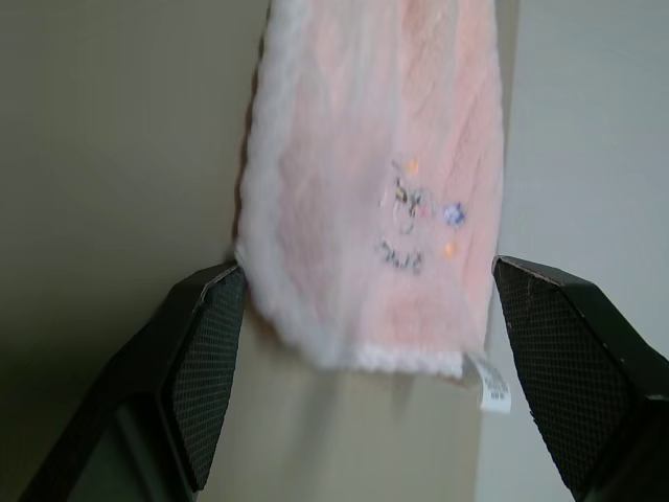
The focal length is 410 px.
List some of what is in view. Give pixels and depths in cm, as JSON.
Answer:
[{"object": "small dark printed motif", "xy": [401, 257], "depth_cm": 17.4}]

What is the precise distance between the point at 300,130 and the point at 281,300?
0.040 metres

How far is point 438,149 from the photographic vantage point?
18.9 centimetres

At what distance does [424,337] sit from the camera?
175 mm

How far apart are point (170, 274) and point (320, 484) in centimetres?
9.0

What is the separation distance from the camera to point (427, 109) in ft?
0.586

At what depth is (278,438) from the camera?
0.107 m

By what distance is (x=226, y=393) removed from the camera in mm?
82

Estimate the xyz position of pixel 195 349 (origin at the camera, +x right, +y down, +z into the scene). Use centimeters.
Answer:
(-2.1, 1.6, 6.6)

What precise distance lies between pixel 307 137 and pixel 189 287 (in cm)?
4.5

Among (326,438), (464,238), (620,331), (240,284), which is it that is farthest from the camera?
(464,238)

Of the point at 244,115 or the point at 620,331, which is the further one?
the point at 244,115

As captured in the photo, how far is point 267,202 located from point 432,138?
11.8cm

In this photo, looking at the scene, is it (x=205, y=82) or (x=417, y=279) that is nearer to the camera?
(x=205, y=82)

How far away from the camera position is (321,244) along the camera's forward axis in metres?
0.107

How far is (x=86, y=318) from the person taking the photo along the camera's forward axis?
7.2 centimetres

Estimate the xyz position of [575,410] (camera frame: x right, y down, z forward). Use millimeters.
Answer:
(41, 27, 69)

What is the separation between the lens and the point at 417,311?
0.580 ft
